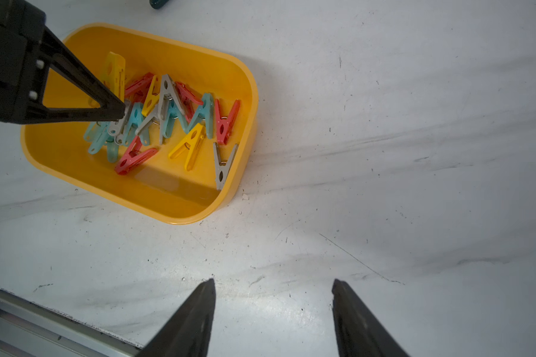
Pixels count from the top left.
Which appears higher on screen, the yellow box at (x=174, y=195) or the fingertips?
the yellow box at (x=174, y=195)
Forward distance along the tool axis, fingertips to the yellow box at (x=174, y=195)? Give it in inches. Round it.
6 inches
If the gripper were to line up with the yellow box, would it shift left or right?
left
